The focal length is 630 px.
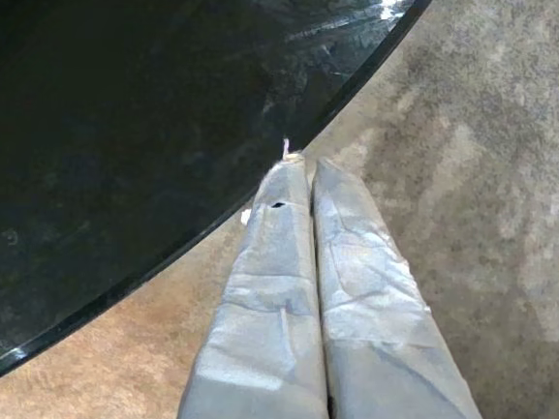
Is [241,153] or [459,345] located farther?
[459,345]

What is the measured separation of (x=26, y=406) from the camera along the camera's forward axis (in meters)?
0.608

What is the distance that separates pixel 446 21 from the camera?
72.2cm

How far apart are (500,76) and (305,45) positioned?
0.558 meters

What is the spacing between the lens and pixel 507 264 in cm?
68.4

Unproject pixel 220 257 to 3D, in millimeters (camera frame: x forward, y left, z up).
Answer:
(658, 63, -52)

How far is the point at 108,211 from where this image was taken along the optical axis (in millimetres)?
203

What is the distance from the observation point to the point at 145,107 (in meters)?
0.212

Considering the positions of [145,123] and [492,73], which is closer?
[145,123]

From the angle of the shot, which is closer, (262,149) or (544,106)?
(262,149)

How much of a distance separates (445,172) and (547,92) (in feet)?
0.513

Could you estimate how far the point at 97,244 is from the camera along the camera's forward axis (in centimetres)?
20.1

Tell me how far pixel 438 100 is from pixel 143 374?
43.5 cm

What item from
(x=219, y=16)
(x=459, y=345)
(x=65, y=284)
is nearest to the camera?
(x=65, y=284)

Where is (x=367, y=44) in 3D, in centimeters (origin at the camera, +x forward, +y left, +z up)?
(22.3, -3.1, 5.8)

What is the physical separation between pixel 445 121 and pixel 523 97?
0.097 meters

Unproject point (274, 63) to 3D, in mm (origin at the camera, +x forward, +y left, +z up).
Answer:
(219, 2, 51)

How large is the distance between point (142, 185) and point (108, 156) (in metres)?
0.016

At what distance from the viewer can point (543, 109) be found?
2.352 ft

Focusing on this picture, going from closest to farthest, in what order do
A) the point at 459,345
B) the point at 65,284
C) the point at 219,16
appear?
the point at 65,284 → the point at 219,16 → the point at 459,345

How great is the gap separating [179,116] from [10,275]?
0.076 metres

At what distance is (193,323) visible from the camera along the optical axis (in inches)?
25.25

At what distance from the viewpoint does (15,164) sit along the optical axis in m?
0.205
